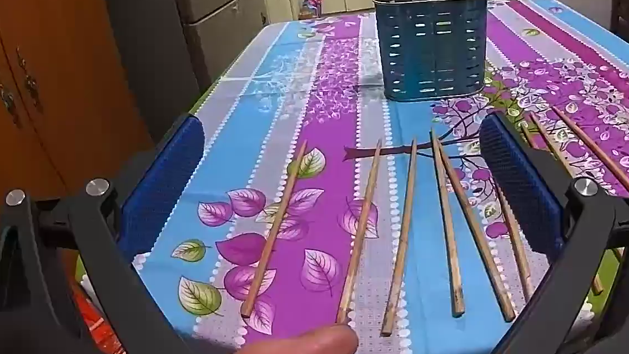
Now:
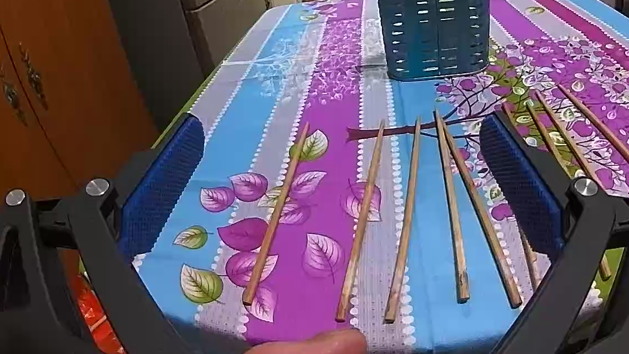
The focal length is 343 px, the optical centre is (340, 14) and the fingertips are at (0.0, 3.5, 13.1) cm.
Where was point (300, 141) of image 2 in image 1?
[297, 159]
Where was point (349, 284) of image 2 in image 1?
[346, 298]
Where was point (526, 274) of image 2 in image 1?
[519, 290]
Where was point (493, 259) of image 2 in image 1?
[488, 275]
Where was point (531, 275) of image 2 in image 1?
[524, 290]
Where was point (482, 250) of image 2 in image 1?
[476, 267]
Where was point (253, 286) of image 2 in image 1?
[251, 299]
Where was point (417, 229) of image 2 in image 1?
[413, 246]
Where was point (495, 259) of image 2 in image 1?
[489, 276]
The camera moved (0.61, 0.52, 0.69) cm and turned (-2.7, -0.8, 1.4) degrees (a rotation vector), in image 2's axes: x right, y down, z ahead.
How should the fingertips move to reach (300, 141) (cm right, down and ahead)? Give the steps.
Match in image 1: (297, 159)
Lens distortion: small
Corrected for the turn = (297, 159) rotated by (2.7, 0.8, -1.4) degrees = (306, 141)
Shift in x = 306 - 300 = 6 px, too small to triangulate
Estimated depth ≈ 37.1 cm
Right of the camera ≈ -4.6 cm
Down from the camera ≈ 14.5 cm
From the fingertips = (right, down, depth) - fingertips = (-4.6, 14.5, 37.1) - (0.0, 3.5, 13.1) = (-4.6, 11.0, 24.0) cm
Between the fingers? no
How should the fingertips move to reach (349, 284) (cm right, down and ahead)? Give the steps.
Match in image 1: (346, 298)
Lens distortion: too large to triangulate
Estimated depth ≈ 19.0 cm
Right of the camera ≈ 0.7 cm
Down from the camera ≈ 19.4 cm
From the fingertips = (right, down, depth) - fingertips = (0.7, 19.4, 19.0) - (0.0, 3.5, 13.1) = (0.7, 15.9, 5.9) cm
Between the fingers? no
